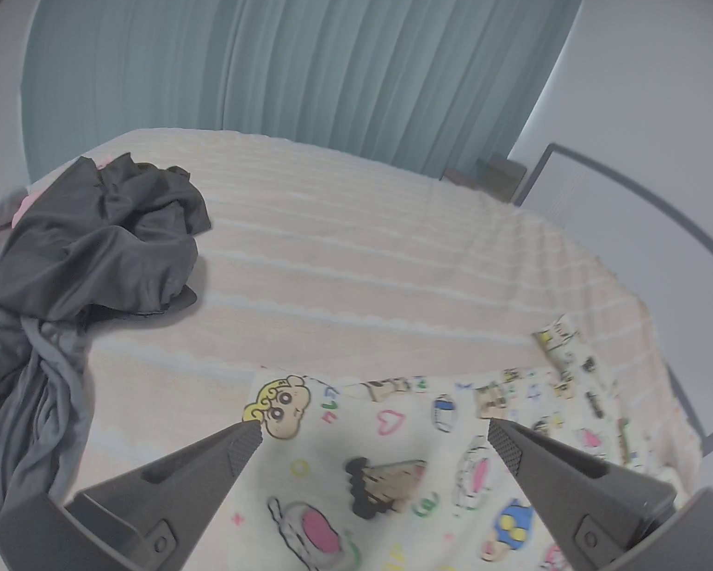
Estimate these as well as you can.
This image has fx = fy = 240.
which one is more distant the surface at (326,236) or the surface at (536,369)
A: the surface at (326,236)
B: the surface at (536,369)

A

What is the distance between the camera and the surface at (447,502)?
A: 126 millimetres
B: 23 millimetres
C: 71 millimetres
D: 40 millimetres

A

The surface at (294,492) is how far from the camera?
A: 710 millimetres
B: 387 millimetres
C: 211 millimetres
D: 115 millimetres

D

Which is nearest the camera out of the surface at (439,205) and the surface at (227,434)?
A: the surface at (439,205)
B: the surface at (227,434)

B

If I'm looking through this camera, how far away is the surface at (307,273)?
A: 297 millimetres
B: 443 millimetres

A

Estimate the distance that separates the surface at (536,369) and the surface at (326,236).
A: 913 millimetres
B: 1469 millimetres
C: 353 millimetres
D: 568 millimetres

C

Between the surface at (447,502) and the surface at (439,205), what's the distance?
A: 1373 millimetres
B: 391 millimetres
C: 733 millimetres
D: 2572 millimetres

C

